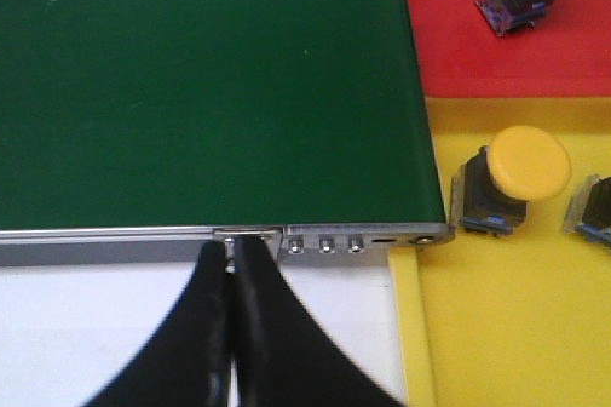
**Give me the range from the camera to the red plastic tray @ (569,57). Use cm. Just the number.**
38.9

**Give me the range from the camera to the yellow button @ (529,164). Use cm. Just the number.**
28.0

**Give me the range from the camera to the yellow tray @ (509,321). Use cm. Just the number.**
32.1

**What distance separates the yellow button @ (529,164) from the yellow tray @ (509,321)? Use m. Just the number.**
0.096

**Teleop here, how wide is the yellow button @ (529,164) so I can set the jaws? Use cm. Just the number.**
3.7

